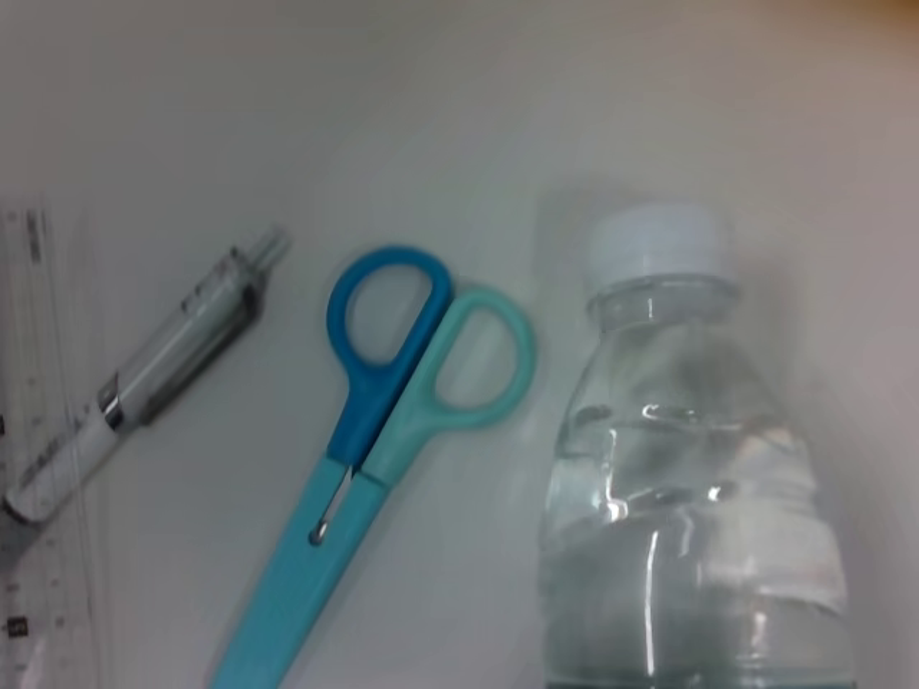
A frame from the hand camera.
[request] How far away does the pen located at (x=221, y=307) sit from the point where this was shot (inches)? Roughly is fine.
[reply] ~9 inches
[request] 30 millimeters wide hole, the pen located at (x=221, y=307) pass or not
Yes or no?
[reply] yes
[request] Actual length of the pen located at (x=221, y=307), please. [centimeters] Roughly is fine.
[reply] ~10 centimeters
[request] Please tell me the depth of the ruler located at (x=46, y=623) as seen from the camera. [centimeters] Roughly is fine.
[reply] ~22 centimeters
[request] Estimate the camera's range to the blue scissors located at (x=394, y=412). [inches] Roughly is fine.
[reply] ~8 inches
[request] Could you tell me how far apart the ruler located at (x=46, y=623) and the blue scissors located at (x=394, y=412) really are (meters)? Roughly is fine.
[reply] ~0.10 meters
